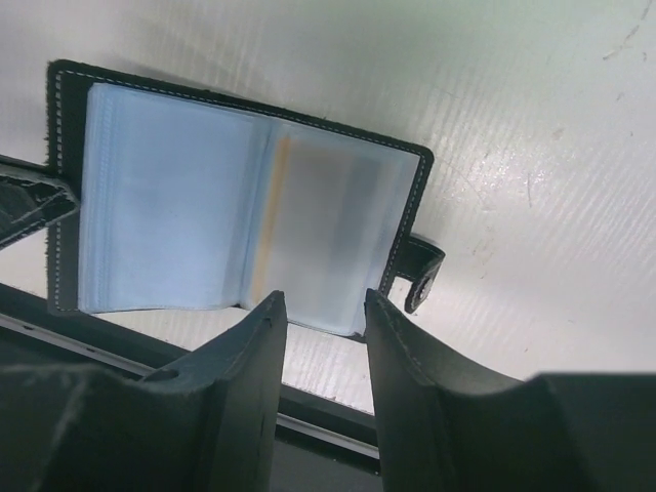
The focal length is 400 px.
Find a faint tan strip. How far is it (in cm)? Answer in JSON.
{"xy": [281, 163], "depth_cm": 18.2}
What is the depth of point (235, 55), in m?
0.177
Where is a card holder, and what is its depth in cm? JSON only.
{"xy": [223, 200], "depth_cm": 18.1}
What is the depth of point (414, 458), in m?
0.069
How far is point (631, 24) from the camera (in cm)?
16.2
